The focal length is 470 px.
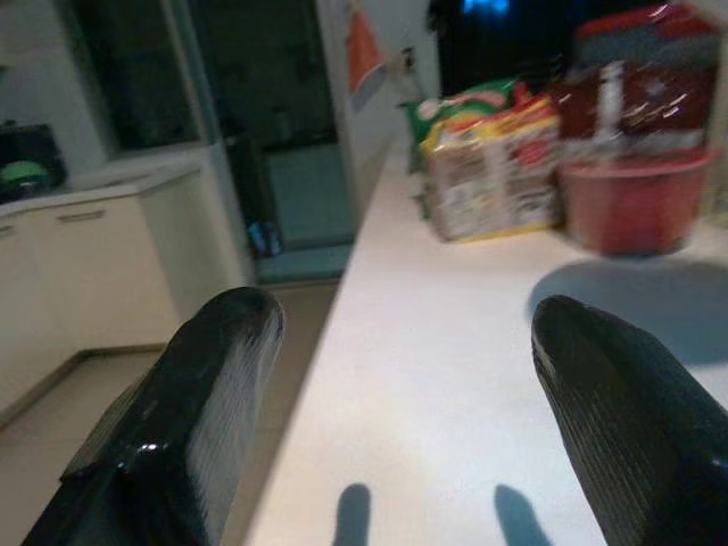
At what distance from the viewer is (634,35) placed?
0.51 metres

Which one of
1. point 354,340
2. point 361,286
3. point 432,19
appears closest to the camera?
point 354,340

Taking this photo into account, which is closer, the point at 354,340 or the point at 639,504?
the point at 639,504

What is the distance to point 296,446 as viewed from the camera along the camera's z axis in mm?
259

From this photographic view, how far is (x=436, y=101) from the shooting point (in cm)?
59.7

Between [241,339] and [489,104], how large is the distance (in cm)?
56.6

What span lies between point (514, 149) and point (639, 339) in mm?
457

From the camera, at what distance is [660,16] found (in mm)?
497

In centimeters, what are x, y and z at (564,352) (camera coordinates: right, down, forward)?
(3.7, 1.5, 8.6)

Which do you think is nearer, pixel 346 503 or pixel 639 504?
pixel 639 504

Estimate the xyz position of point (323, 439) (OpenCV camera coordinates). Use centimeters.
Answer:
(-2.5, 9.4, 26.0)

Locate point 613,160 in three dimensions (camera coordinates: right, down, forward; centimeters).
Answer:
(25.2, -11.5, 47.2)

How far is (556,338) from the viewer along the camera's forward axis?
0.296 ft

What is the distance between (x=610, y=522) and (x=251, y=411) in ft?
0.20

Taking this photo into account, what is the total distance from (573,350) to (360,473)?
6.93 inches

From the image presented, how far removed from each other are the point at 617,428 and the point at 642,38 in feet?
1.93

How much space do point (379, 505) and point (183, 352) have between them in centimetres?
17.1

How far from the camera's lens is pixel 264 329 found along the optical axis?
0.295 feet

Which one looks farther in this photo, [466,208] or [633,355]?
[466,208]

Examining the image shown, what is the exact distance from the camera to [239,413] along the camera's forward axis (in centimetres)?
7.6

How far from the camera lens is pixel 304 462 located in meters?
0.25

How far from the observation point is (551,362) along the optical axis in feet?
0.30

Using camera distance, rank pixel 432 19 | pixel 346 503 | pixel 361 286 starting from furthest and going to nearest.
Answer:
pixel 432 19 → pixel 361 286 → pixel 346 503
